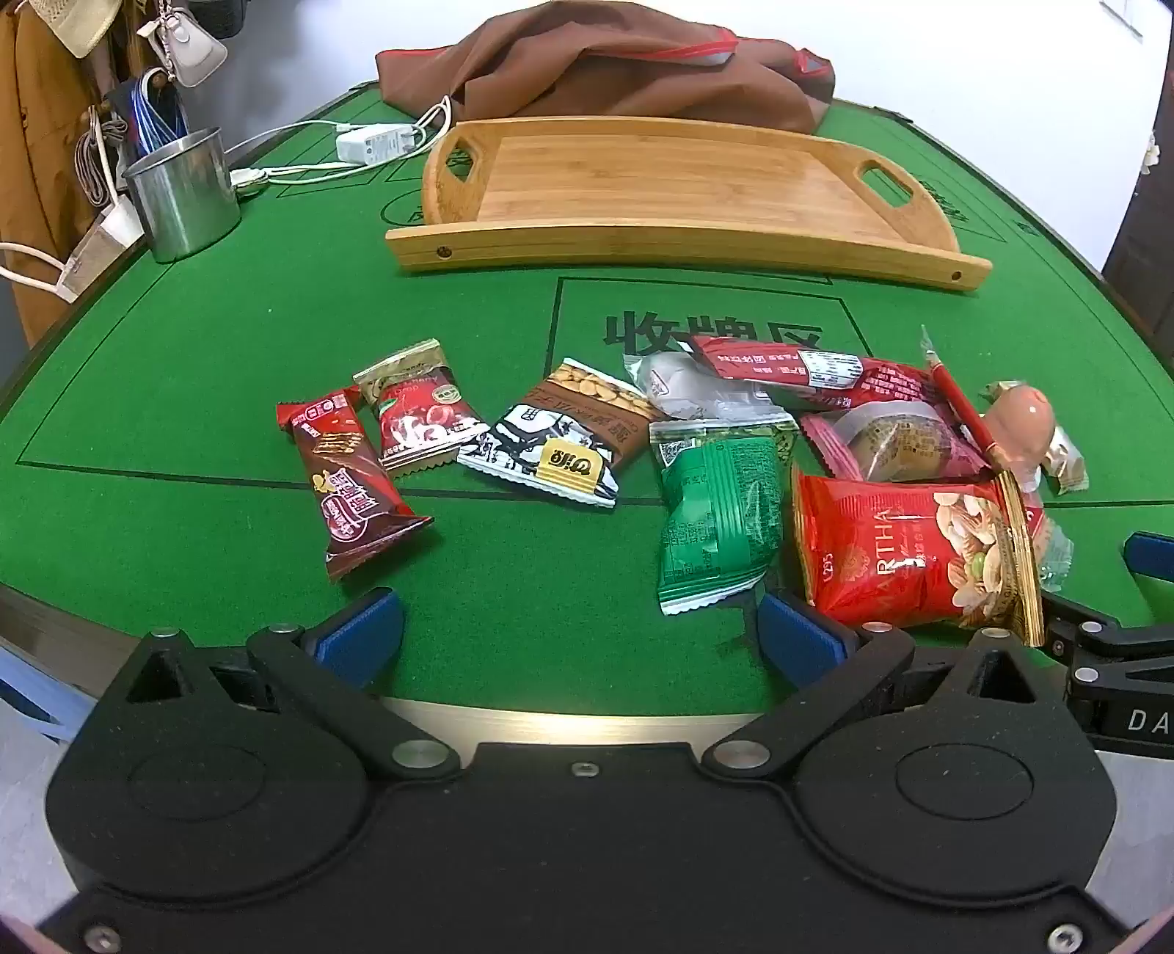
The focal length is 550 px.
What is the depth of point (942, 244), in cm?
29.4
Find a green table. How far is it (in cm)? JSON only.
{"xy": [184, 412], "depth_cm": 21.6}
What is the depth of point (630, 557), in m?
0.171
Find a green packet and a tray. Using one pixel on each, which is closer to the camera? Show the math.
Green packet: pixel (716, 514), depth ≈ 15.5 cm
Tray: pixel (661, 191), depth ≈ 34.1 cm
Compare the depths: 15.5 < 34.1
Answer: green packet
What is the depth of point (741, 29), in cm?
68.7
